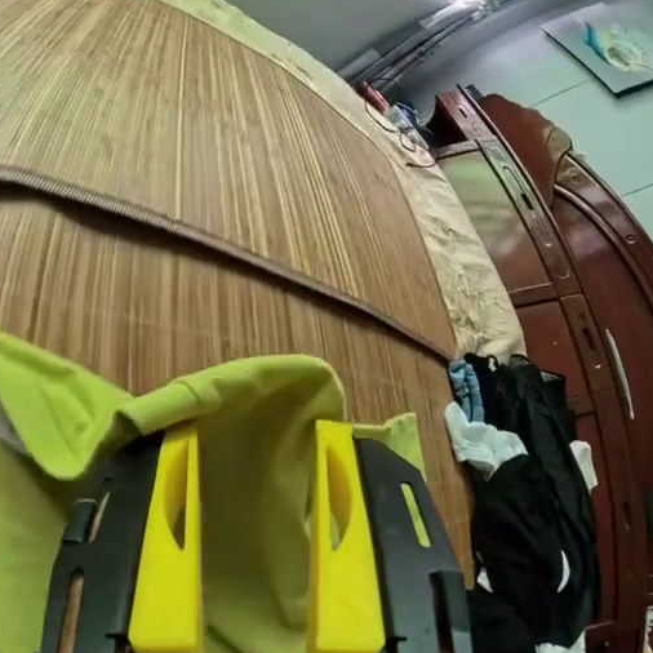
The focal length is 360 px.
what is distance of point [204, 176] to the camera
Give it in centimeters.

I'd say 36.6 centimeters.

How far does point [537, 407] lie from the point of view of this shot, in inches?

About 28.9 inches from the camera.

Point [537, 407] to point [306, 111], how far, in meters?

I get 0.775 meters.

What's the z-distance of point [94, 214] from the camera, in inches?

I'd estimate 9.8 inches.

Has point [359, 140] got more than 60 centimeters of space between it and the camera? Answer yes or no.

Yes.

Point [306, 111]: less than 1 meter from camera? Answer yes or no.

Yes.

